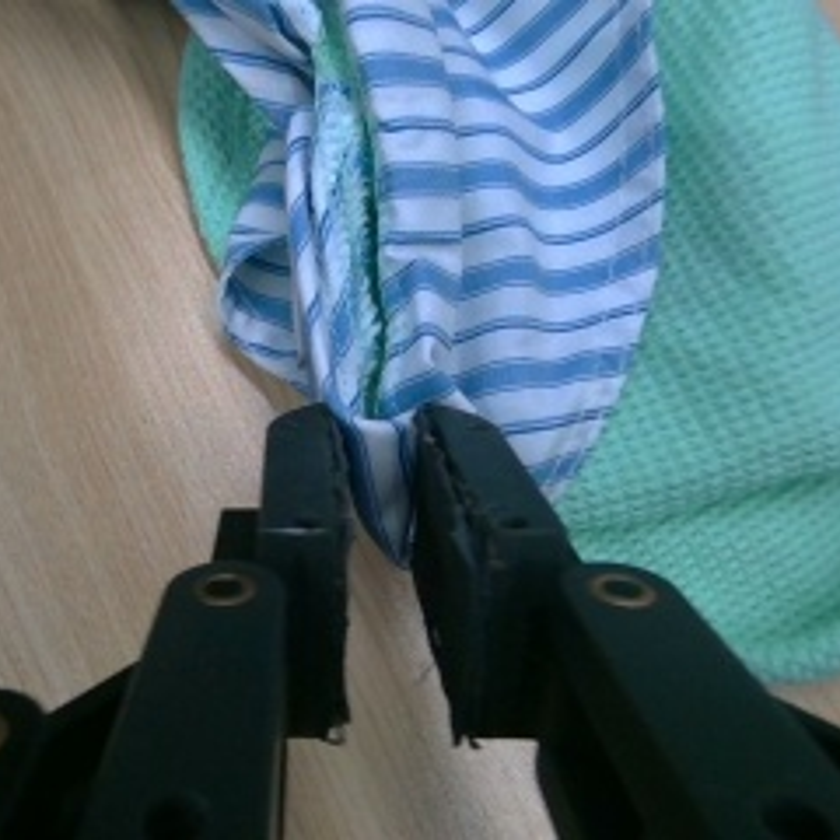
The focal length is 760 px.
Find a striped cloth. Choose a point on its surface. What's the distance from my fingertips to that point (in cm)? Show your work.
Where the fingertips would meet: pixel (369, 478), depth ≈ 11.2 cm
Striped cloth: pixel (442, 253), depth ≈ 10.0 cm
Forward = object depth - fingertip depth = 10.0 - 11.2 = -1.2 cm
Right of the fingertips ≈ 0.9 cm
Down from the fingertips ≈ -3.0 cm
Distance = √(forward² + right² + down²) = √((-1.2)² + 0.9² + (-3.0)²) = 3.4 cm
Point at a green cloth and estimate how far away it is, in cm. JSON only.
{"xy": [820, 470], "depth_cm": 11.9}
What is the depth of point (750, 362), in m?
0.12
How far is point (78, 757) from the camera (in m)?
0.06
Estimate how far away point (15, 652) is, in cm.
12.0
